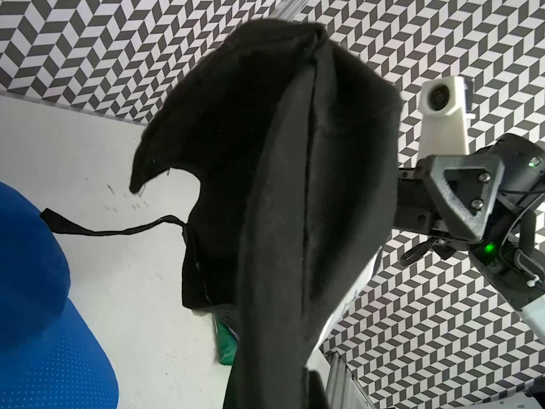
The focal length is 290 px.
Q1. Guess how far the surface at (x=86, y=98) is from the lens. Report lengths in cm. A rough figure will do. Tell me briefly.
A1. Approximately 54 cm.

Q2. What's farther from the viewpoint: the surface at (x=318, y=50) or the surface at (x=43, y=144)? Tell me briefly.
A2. The surface at (x=43, y=144) is the farther one.

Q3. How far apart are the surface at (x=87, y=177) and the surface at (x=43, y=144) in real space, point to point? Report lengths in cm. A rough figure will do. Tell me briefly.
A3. About 8 cm.

